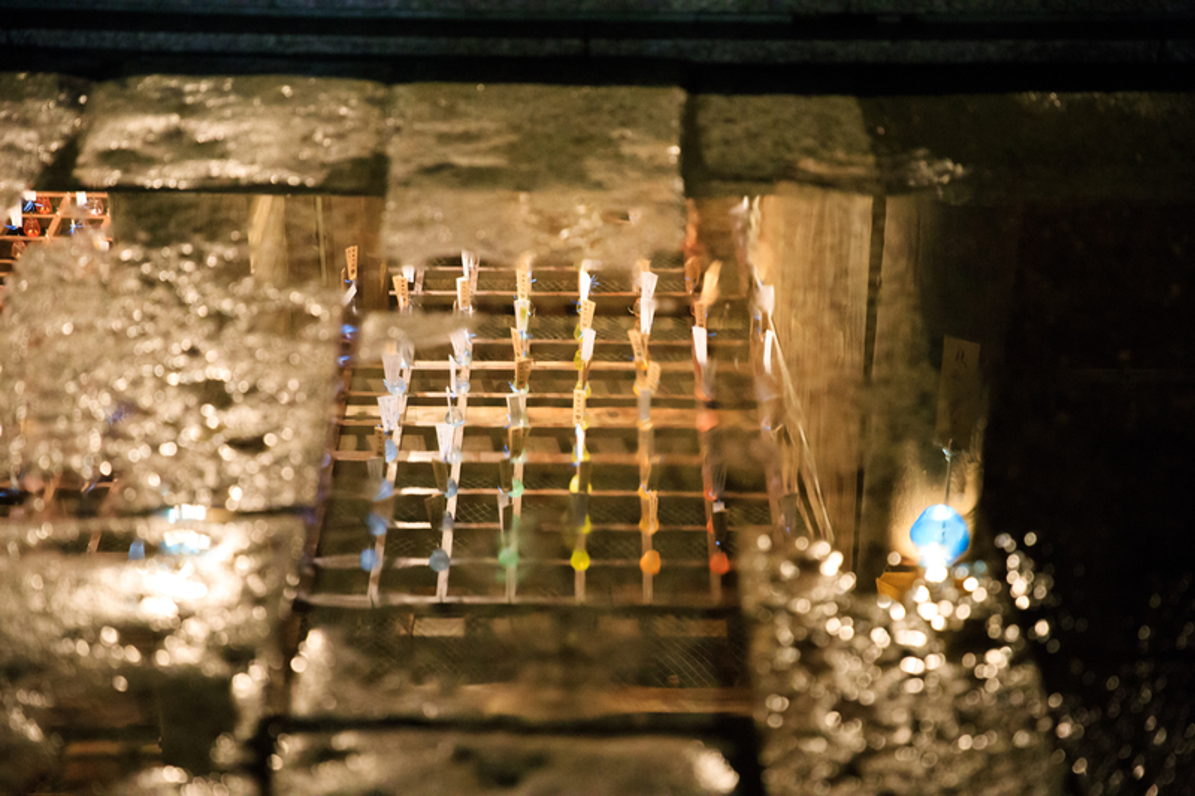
- Need to know how long the weathered stone slab at [499, 765] is before moving on.
(A) 0.42 m (B) 0.21 m (C) 0.10 m
- (A) 0.42 m
